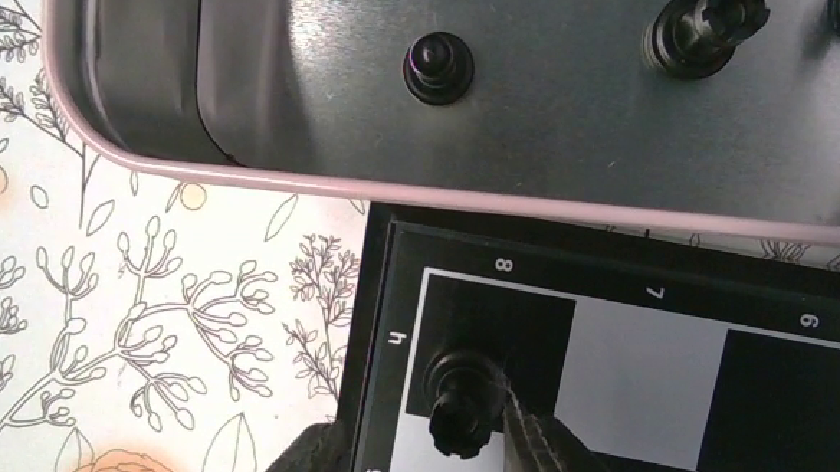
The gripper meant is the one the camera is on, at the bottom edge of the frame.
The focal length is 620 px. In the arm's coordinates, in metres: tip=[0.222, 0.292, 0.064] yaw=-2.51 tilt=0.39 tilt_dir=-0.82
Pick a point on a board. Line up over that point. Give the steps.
Board: at (801, 406)
Going straight down, the gripper lands at: (444, 418)
Offset right in the image ≈ 0.074 m
Offset up in the image ≈ -0.004 m
Image right, in the arm's axes = (cos(yaw), sin(yaw)) = (cos(-2.51), sin(-2.51)) = (-0.807, -0.590)
Image up, in the arm's axes = (-sin(yaw), cos(yaw)) = (0.590, -0.807)
Move = offset right × image right + offset up × image up = 0.074 × (-0.807, -0.590) + (-0.004) × (0.590, -0.807) = (-0.062, -0.040) m
New position = tip + move = (0.222, 0.292) + (-0.062, -0.040) = (0.160, 0.252) m
Length of the move = √((-0.062)² + (-0.040)²) = 0.074 m
Lined up before the move (within 0.02 m)? 0.074 ≥ 0.02, so no
